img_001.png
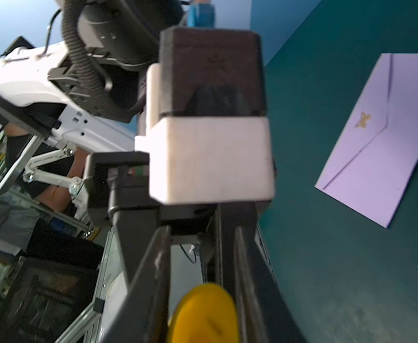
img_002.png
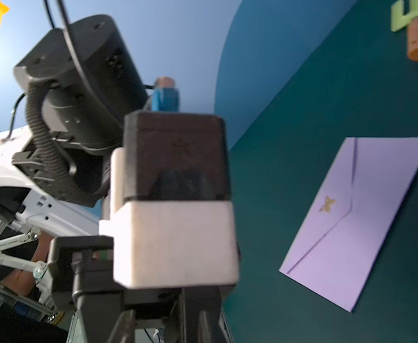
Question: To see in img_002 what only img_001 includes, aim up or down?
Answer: down

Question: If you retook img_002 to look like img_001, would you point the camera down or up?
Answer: down

